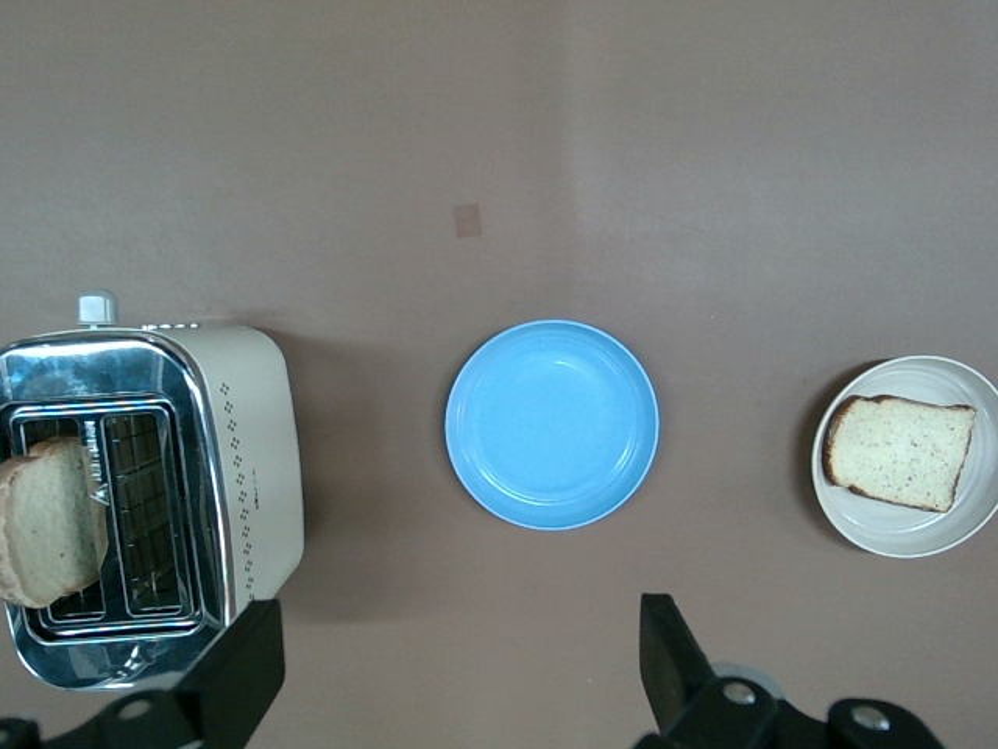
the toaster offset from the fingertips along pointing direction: 23.3 cm
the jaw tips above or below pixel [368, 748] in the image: above
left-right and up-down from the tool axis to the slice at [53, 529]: 28.2 cm to the left; 5.4 cm down
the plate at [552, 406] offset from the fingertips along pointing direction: 41.4 cm
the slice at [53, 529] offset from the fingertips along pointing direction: 21.9 cm
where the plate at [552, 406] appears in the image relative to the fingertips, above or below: above
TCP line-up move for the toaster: 20.2 cm to the left; 2.0 cm up
